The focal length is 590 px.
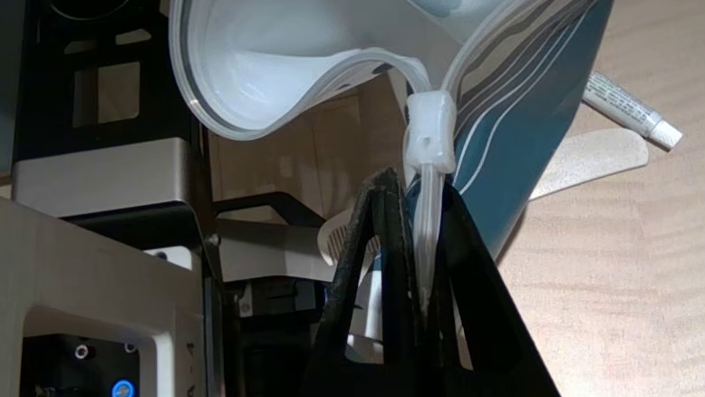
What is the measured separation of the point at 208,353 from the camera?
414mm

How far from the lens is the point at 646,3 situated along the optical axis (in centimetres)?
30.4

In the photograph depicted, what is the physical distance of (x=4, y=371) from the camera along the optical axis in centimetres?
21.3

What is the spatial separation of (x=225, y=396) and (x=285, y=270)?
413 millimetres

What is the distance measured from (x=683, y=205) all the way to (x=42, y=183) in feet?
1.42

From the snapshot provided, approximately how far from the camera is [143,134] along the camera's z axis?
0.45m

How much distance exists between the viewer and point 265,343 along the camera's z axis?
2.905ft

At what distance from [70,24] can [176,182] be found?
184 millimetres

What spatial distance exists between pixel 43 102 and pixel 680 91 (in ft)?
1.52

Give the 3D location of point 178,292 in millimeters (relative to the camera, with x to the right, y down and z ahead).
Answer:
(-116, 62, 387)

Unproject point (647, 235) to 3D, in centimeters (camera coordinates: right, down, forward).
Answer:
(13.6, 1.7, 26.8)

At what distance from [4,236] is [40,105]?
0.30 meters

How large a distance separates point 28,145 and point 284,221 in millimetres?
468

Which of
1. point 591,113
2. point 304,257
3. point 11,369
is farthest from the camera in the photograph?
point 304,257

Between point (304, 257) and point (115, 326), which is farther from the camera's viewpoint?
point (304, 257)

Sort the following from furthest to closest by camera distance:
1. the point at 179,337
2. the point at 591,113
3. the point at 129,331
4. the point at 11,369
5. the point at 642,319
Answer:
the point at 179,337, the point at 129,331, the point at 591,113, the point at 642,319, the point at 11,369

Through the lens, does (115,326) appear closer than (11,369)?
No

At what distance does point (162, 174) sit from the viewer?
435 millimetres

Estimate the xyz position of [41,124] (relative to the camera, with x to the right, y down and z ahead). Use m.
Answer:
(-0.254, -0.060, 0.474)

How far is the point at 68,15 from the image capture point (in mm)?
486

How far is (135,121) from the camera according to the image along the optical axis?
0.46 metres

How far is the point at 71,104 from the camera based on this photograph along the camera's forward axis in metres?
0.48

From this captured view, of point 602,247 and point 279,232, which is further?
point 279,232
